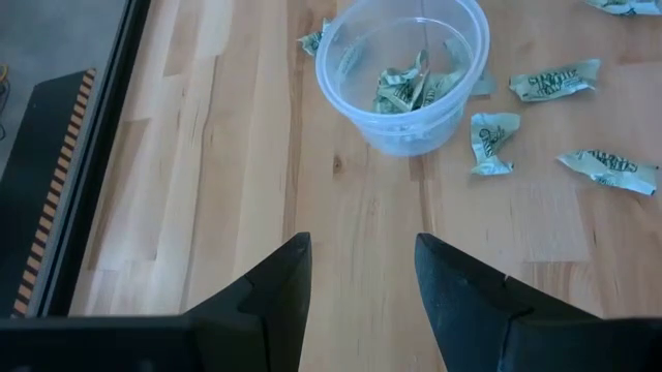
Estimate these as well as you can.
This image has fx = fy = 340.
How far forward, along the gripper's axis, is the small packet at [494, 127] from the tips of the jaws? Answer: 15.5 centimetres
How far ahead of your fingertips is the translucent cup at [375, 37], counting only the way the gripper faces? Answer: 17.8 centimetres
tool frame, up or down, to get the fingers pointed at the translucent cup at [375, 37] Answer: Up
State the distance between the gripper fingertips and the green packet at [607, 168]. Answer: 20.2 centimetres
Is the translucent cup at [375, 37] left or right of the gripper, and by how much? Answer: Right 2.1 centimetres
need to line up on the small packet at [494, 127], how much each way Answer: Right 11.0 centimetres, up 1.3 centimetres
